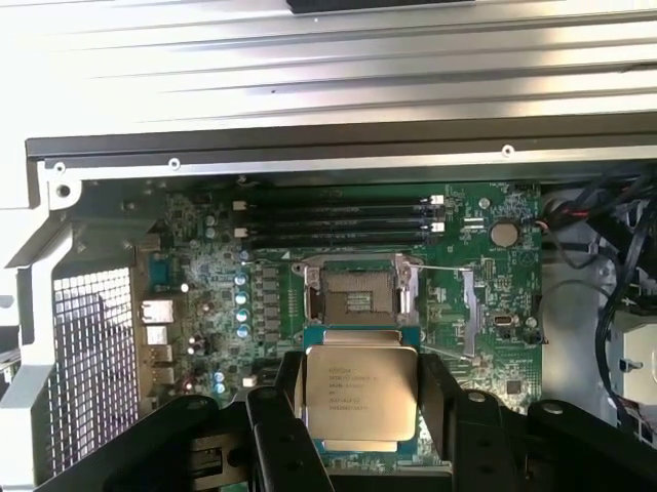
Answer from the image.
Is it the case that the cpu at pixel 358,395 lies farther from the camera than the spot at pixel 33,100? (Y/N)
N
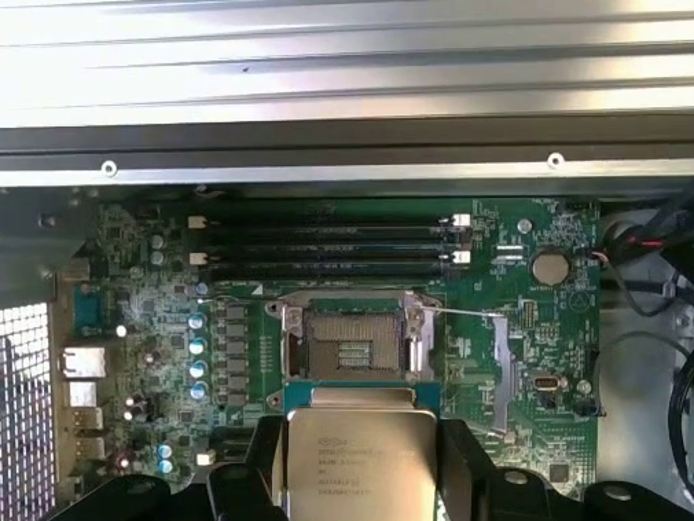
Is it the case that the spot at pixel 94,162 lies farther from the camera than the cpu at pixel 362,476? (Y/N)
Y
